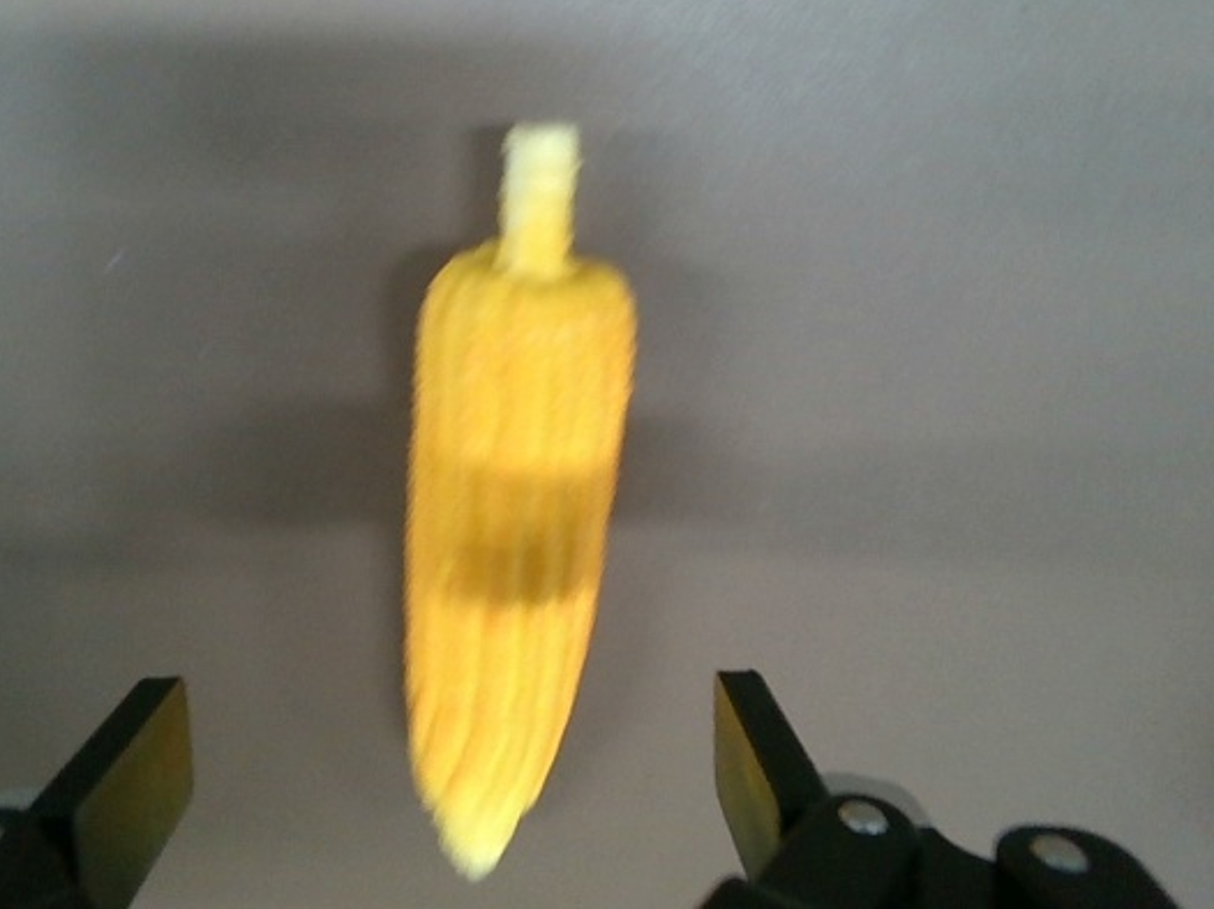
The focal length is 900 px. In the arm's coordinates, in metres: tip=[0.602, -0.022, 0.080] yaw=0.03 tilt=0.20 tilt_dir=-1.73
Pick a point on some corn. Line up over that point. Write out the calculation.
Corn: at (525, 342)
Where the gripper would land: (469, 573)
Error right in the image: about 0.012 m
Error up in the image: about 0.054 m
Image right, in the arm's axes = (cos(yaw), sin(yaw)) = (cos(0.03), sin(0.03)) = (1.000, 0.030)
Image up, in the arm's axes = (-sin(yaw), cos(yaw)) = (-0.030, 1.000)
Move = error right * image right + error up * image up = 0.012 * (1.000, 0.030) + 0.054 * (-0.030, 1.000) = (0.010, 0.054) m
Goal = tip + move = (0.602, -0.022) + (0.010, 0.054) = (0.612, 0.032) m
Length of the move = sqrt(0.010^2 + 0.054^2) = 0.055 m
Lined up before moving (within 0.02 m)? 0.055 >= 0.02, so no
